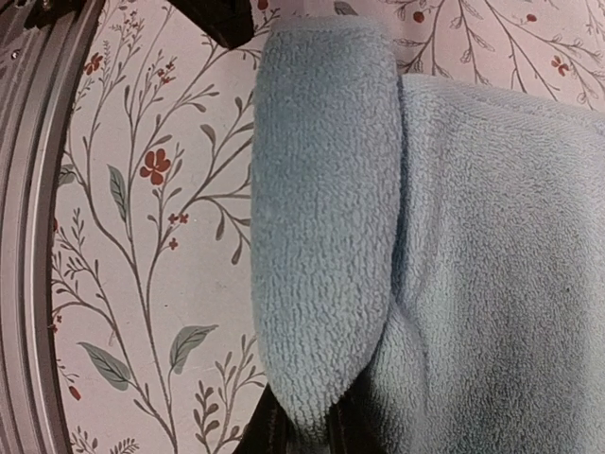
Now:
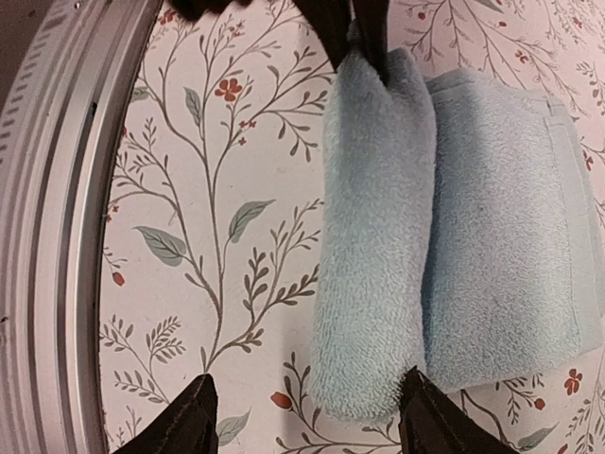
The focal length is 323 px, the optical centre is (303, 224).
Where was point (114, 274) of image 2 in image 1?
[70, 388]
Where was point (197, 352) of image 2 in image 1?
out of view
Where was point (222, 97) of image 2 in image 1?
[148, 179]
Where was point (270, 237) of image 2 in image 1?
[216, 371]
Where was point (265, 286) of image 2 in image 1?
[216, 422]
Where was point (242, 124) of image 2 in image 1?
[172, 218]
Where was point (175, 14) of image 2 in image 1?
[102, 60]
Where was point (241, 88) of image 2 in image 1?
[169, 163]
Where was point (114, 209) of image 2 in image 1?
[58, 319]
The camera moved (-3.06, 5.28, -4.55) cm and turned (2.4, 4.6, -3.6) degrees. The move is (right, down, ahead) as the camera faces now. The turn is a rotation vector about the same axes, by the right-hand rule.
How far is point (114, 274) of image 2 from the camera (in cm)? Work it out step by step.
In image 1: (70, 388)
Lens distortion: too large to triangulate
Depth ≈ 15.1 cm
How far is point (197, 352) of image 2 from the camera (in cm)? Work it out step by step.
In image 1: out of view, so can't triangulate
Depth ≈ 14.3 cm
